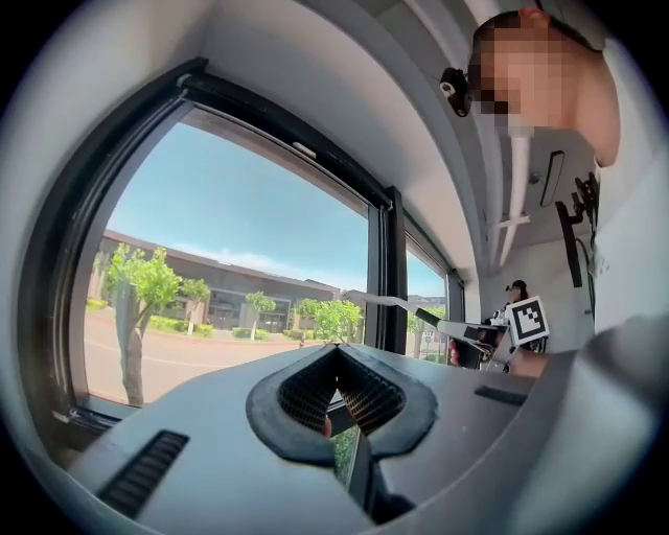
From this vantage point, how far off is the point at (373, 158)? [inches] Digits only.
22.1
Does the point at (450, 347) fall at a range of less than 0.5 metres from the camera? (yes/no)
yes
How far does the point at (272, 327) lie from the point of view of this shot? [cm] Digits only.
39.3
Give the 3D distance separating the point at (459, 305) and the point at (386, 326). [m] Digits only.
2.241
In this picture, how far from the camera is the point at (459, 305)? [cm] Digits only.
197.1
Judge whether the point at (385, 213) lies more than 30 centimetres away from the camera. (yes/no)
yes
